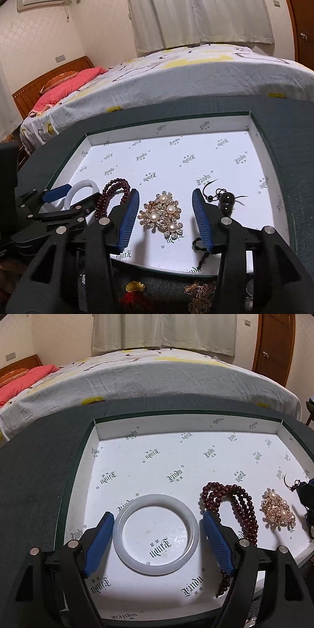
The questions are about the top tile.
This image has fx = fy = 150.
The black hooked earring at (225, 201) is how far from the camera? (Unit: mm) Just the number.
131
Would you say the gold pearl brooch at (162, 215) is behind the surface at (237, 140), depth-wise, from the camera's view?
No.
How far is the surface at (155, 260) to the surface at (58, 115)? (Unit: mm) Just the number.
860
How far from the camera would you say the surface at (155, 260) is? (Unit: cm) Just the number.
12.0
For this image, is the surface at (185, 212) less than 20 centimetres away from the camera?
Yes.
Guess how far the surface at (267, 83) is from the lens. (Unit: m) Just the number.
0.310
